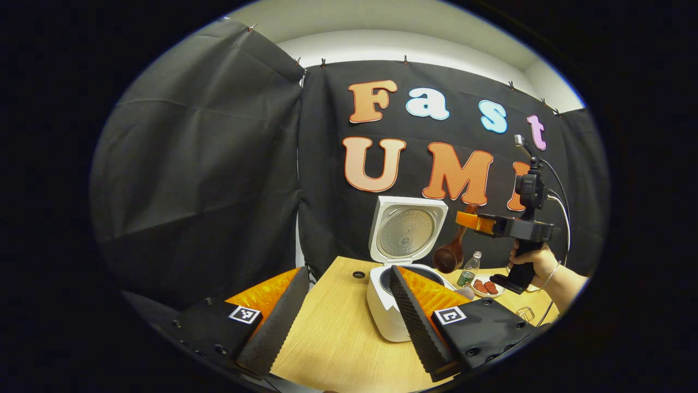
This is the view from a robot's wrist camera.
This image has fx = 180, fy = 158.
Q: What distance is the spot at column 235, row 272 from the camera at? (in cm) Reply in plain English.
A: Approximately 58.3 centimeters.
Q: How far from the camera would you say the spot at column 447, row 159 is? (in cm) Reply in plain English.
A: Depth: 74.6 centimeters.
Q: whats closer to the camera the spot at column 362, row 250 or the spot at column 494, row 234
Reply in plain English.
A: the spot at column 494, row 234
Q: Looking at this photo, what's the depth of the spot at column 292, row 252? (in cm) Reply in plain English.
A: Estimated at 101.7 centimeters.
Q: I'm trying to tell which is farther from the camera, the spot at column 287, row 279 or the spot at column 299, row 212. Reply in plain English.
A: Farther: the spot at column 299, row 212
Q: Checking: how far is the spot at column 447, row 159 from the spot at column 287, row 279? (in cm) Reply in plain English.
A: 87.6 centimeters
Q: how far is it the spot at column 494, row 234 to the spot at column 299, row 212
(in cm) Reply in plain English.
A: Around 98.3 centimeters.
